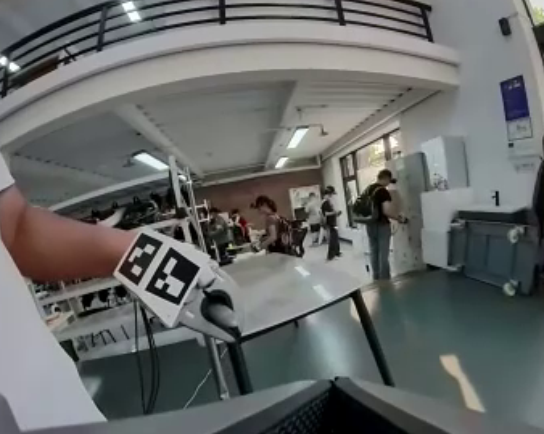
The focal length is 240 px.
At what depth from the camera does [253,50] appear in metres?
2.166

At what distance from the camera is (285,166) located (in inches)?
209.64

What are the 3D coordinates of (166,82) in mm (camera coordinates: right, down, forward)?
(-975, -1207, 2142)

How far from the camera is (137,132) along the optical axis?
3511mm

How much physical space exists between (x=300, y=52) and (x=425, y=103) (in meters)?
2.055

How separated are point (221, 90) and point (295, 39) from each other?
113.0 cm

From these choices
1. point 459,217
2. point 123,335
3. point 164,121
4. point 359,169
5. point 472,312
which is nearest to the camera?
point 472,312

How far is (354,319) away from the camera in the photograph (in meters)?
1.928

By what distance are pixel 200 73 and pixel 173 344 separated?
2.598 metres

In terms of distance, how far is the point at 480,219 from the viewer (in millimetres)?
1943

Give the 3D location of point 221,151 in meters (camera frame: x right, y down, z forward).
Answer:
(-1.067, -1.354, 5.249)

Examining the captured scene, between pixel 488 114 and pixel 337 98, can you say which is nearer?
pixel 488 114

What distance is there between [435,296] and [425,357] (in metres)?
0.984

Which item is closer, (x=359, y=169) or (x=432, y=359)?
(x=432, y=359)

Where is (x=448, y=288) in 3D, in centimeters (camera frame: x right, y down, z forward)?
(178.0, 69.2, 197.5)

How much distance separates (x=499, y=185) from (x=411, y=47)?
1835 mm

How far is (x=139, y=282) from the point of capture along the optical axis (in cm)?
25.1

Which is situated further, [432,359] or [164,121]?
[164,121]

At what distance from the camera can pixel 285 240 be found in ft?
11.050

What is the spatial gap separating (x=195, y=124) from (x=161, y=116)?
1.941 ft

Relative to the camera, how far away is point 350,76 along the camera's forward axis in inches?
92.55

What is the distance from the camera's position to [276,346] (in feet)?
5.964

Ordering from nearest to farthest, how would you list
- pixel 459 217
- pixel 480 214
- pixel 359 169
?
pixel 480 214 → pixel 459 217 → pixel 359 169
